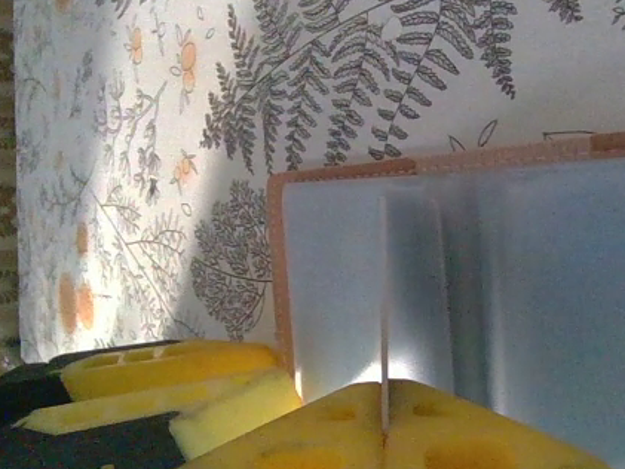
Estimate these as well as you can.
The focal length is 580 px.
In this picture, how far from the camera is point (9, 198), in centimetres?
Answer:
56.2
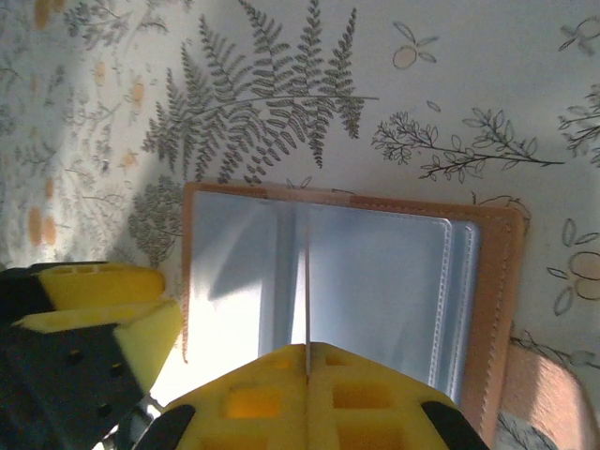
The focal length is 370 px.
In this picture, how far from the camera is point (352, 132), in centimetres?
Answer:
14.2
